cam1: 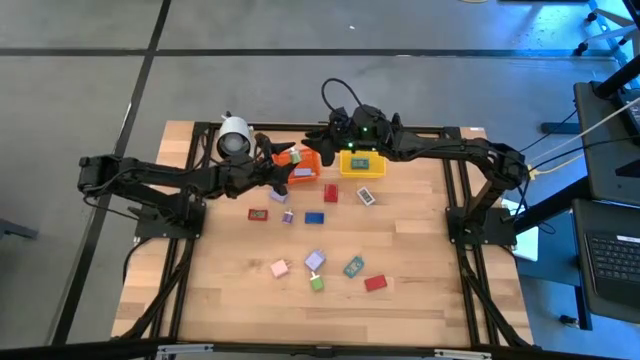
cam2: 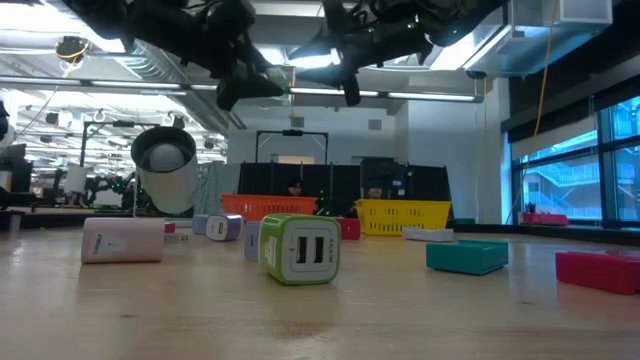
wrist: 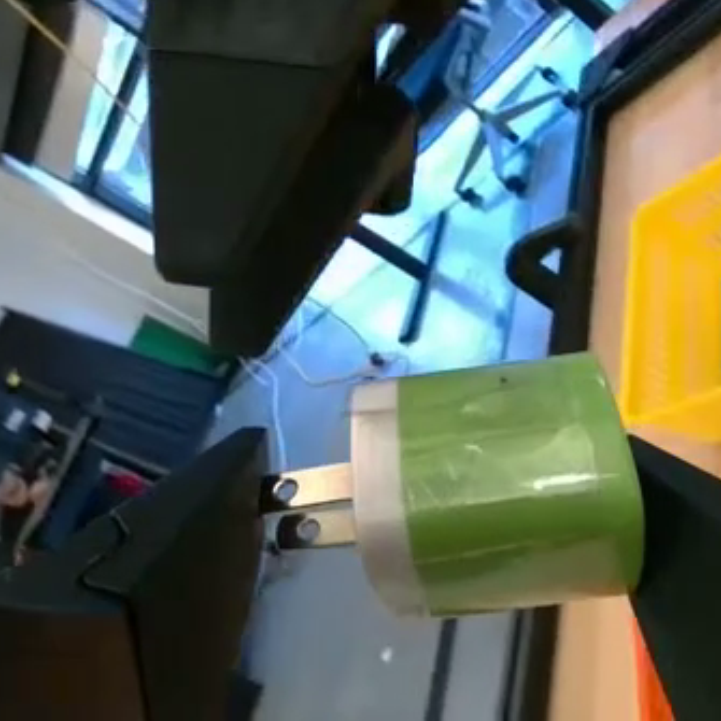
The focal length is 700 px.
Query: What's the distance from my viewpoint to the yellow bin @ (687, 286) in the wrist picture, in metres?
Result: Approximately 0.41m.
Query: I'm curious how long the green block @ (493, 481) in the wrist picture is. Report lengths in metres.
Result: Approximately 0.04m.
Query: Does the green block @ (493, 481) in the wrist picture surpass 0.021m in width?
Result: Yes.
